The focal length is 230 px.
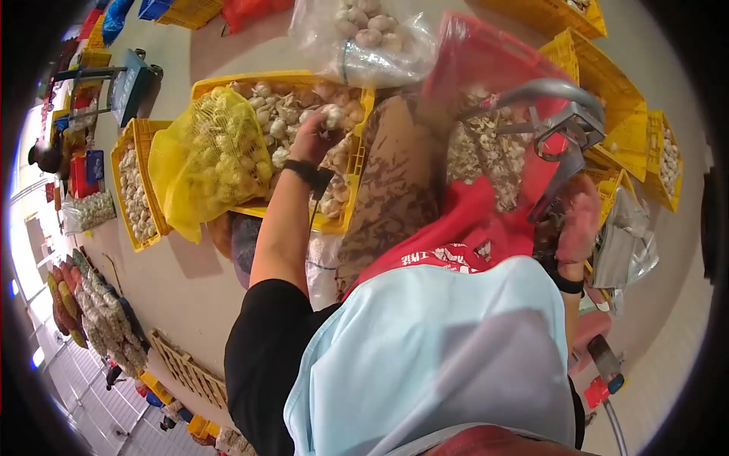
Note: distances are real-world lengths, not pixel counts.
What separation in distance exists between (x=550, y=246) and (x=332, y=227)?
53.8cm

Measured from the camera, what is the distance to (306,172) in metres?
0.412

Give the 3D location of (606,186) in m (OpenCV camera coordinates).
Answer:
(0.801, -0.131, 0.448)

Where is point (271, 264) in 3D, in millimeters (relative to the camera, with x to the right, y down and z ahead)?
(-128, 51, 295)

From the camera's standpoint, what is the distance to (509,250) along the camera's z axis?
0.450 metres

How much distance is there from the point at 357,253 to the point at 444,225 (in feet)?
0.525

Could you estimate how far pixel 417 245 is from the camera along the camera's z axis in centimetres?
38.0

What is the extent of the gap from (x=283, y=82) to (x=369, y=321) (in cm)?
56.9

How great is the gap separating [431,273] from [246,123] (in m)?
0.492

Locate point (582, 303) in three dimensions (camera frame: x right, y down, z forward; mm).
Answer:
(669, 240, 454)

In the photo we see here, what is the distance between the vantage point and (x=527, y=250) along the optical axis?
432mm

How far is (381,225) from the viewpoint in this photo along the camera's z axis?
0.374 meters

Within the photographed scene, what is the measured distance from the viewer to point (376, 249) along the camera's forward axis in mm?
387

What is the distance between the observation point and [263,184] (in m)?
0.553

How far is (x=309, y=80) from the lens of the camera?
1.567 ft

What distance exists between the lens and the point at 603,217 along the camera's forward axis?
0.439m

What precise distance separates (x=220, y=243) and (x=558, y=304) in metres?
0.866
